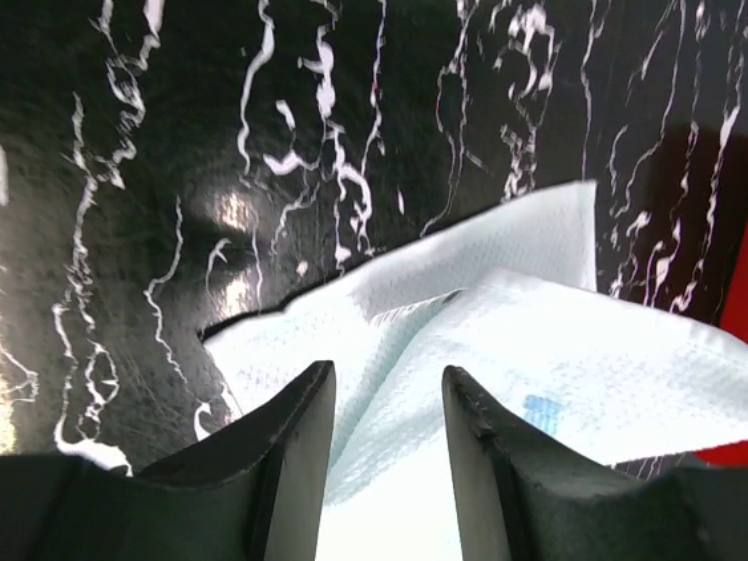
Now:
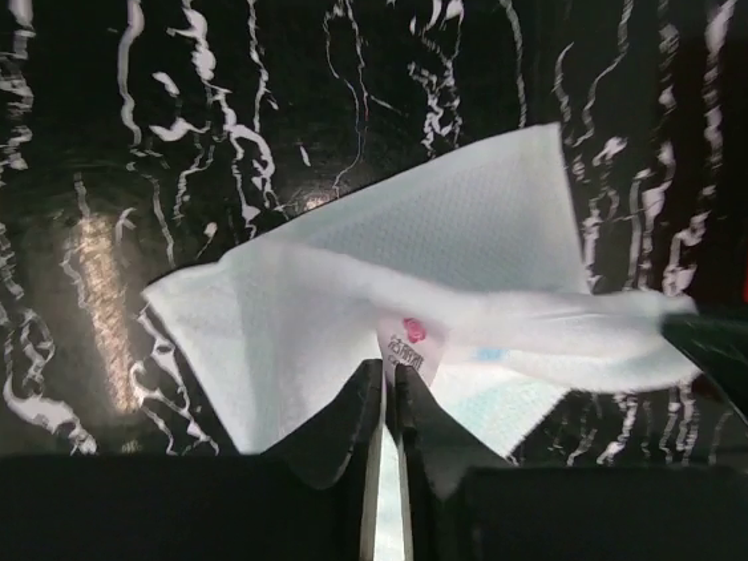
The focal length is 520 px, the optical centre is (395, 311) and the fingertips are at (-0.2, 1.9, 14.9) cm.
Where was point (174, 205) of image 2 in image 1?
[271, 240]
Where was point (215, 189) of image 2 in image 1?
[313, 227]
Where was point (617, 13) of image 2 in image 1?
[663, 106]
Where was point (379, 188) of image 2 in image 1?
[459, 230]
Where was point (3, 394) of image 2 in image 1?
[54, 435]
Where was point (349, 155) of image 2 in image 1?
[439, 206]
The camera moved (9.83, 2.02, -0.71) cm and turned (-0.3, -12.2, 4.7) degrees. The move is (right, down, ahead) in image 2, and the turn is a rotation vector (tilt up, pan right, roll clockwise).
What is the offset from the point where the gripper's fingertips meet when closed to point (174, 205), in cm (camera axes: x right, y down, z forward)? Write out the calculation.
Match in image 1: (271, 240)
Lens distortion: small
Without the rotation = (271, 240) rotated by (0.3, 12.2, -4.7) degrees = (379, 245)
Shift in x = 379 − 174 = 205 px
Pixels from centre = 379 − 395 = -16 px
Depth = (focal length × move right − pixels from centre × move ahead) / shift = (520 × 9.83 − (-16) × (-0.71)) / 205 = (5111.6 − 11.36) / 205 = 5100.24 / 205 = 24.9 cm
Right of the camera = (x − centre x) × depth / focal length = (174 − 395) × 24.9 / 520 = -10.6 cm
Down from the camera = (y − centre y) × depth / focal length = (205 − 311) × 24.9 / 520 = -5.1 cm
Offset = (right, down, depth) − fingertips = (-10.6, -5.1, 24.9) − (-0.2, 1.9, 14.9) = (-10.4, -7.0, 10.0) cm
Is that point where the fingertips would close? no
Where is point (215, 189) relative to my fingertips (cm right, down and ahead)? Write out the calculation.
Match in image 1: (313, 227)
Lens distortion: small
Without the rotation = (313, 227) rotated by (0.3, 12.2, -4.7) degrees = (418, 228)
Shift in x = 418 − 215 = 203 px
Pixels from centre = 418 − 395 = 23 px
Depth = (focal length × move right − pixels from centre × move ahead) / shift = (520 × 9.83 − 23 × (-0.71)) / 203 = (5111.6 − (-16.33)) / 203 = 5127.93 / 203 = 25.3 cm
Right of the camera = (x − centre x) × depth / focal length = (215 − 395) × 25.3 / 520 = -8.8 cm
Down from the camera = (y − centre y) × depth / focal length = (189 − 311) × 25.3 / 520 = -5.9 cm
Offset = (right, down, depth) − fingertips = (-8.8, -5.9, 25.3) − (-0.2, 1.9, 14.9) = (-8.6, -7.8, 10.4) cm
Is that point where the fingertips would close? no
